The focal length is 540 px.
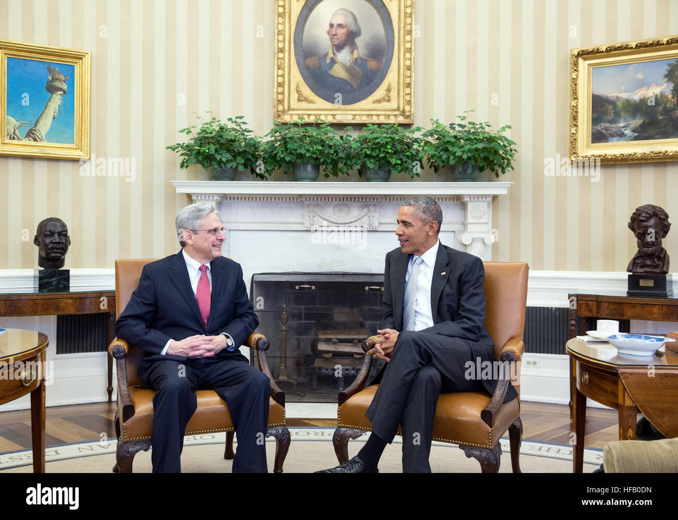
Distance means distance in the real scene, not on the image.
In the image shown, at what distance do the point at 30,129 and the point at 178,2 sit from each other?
1.73 m

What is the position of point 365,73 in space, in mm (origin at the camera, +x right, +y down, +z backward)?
(245, -1699, -4930)

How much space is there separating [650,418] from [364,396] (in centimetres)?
124

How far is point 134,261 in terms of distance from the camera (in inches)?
124

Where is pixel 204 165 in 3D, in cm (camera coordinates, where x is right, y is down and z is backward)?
(-114, -81, -460)

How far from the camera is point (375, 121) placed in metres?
4.91

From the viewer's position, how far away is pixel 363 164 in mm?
4656

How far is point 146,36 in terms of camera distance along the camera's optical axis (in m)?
4.91

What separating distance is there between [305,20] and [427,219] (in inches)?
113

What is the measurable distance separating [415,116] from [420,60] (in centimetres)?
51

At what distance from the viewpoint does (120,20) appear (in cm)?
489

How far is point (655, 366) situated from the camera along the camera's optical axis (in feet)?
7.22

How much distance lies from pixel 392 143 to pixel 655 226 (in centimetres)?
213

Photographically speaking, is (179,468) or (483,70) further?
(483,70)

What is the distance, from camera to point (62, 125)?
4754 mm

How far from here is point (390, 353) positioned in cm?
277

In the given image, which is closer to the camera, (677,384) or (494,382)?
(677,384)

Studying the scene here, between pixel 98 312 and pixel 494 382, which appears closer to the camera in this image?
pixel 494 382

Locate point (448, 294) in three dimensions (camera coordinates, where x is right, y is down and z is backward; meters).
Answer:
(0.58, 0.19, -2.89)

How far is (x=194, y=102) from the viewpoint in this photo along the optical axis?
4969 millimetres

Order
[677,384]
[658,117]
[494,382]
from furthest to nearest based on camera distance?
[658,117], [494,382], [677,384]

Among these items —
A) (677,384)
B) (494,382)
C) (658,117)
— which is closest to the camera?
(677,384)
